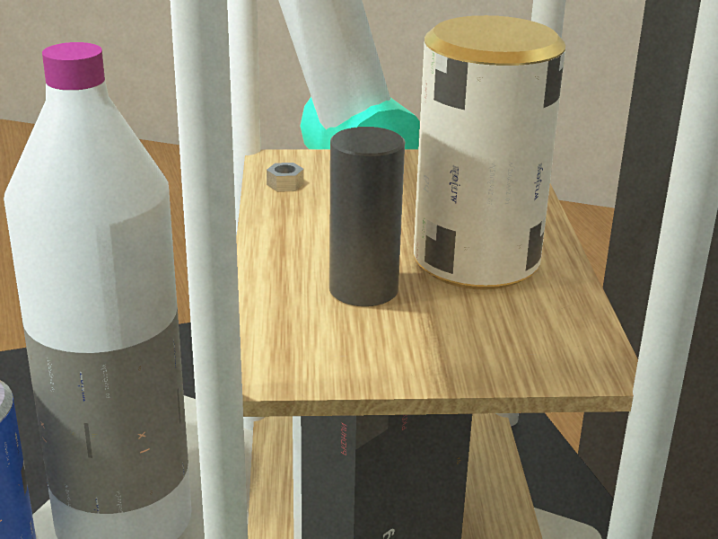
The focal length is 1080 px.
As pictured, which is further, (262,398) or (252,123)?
(252,123)

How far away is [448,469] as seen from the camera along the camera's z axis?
1.952 feet

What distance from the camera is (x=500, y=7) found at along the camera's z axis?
270.3cm

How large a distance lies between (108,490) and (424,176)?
0.276 m

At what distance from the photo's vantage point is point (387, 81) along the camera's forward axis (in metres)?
2.885

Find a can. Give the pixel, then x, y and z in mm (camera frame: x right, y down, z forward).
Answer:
(485, 148), at (59, -56, 499)

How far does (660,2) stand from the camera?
905 mm

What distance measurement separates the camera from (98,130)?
0.558 m

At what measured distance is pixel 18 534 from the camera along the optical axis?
2.088ft

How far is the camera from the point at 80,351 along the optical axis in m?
0.592

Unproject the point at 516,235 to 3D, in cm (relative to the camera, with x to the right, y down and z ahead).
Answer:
(7.6, -1.6, 52.4)

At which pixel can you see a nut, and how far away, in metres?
(284,177), 0.631 metres

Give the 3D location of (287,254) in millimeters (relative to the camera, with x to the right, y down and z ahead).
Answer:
(-37, -8, 568)

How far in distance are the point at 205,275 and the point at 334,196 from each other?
0.354 feet

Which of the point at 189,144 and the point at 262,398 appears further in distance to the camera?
the point at 262,398

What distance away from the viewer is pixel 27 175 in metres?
0.563

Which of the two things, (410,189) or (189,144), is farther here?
(410,189)

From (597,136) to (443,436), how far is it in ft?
7.599

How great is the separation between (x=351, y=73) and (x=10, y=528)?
0.364 metres
